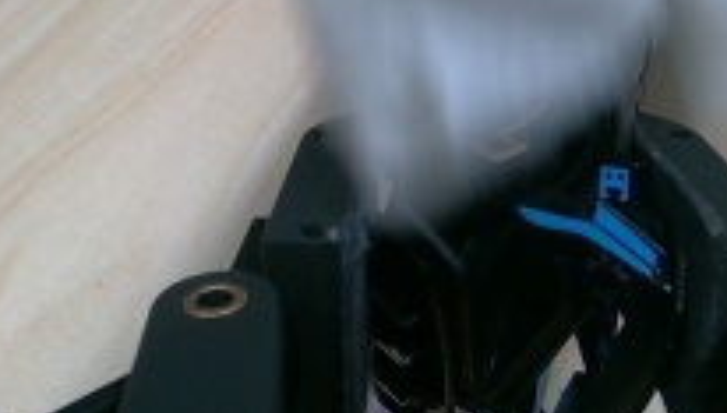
What's the spatial distance between the white wipe near x=474, y=1 and the spot at pixel x=29, y=118? Measure in centimeters.
12.4 centimetres.

Does the white wipe near x=474, y=1 lie beyond 3 centimetres of the camera?
Yep.

Which of the spot at pixel x=499, y=305 or the spot at pixel x=29, y=118 is the shorter distance from the camera?
The spot at pixel x=499, y=305.

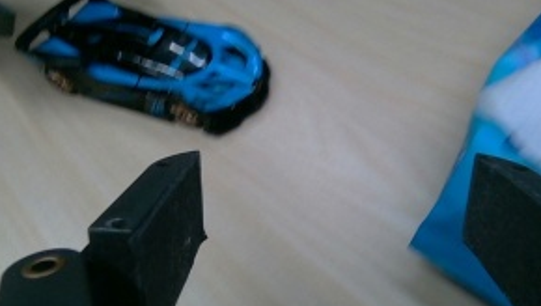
What's the spatial distance between the car near x=152, y=64 and the spot at pixel x=472, y=278? Measure in centimeters.
19.4 centimetres.

Does the car near x=152, y=64 lie beyond 13 centimetres of the camera?
Yep.

Which of the spot at pixel x=443, y=239 or the spot at pixel x=75, y=189 is the shorter distance from the camera?
The spot at pixel x=443, y=239.

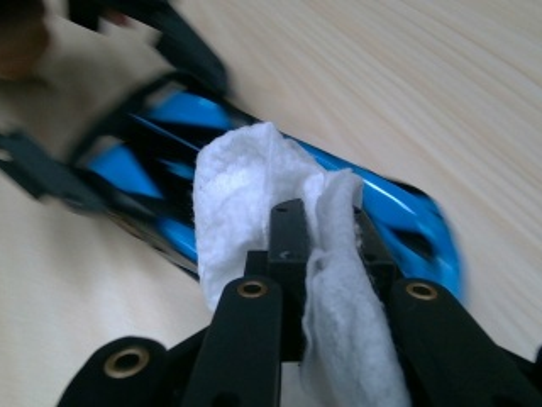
What's the spatial distance between the folded white wipe near x=258, y=185 and the spot at pixel x=4, y=385? Measure in centimeters.
11.6 centimetres.

Does the folded white wipe near x=258, y=185 lie beyond 6.2 centimetres of the camera?
Yep.

Which of the spot at pixel x=221, y=236 or the spot at pixel x=4, y=385 is the shorter distance from the camera?
The spot at pixel x=221, y=236.

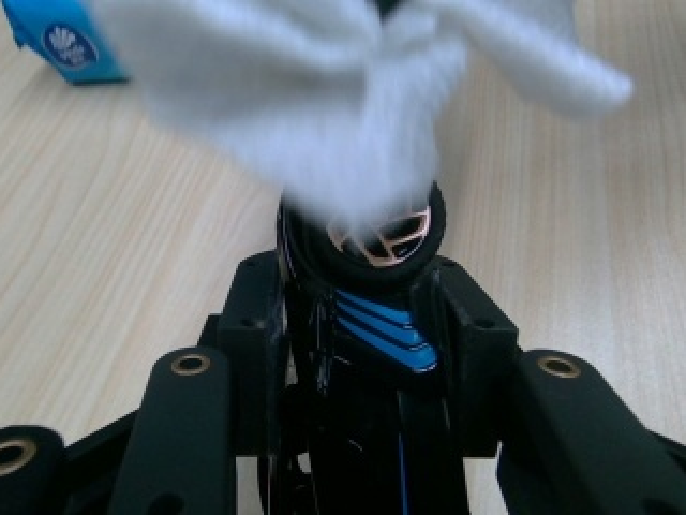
What's the spatial distance between the white wipe near x=354, y=97 and the spot at pixel x=440, y=451? Measure in centimeters.
6.0 centimetres.

Does the spot at pixel x=678, y=355 lie beyond 8 centimetres of the camera?
Yep.

Which of the white wipe near x=354, y=97 or the spot at pixel x=24, y=391 is the shorter distance from the camera?
The white wipe near x=354, y=97.

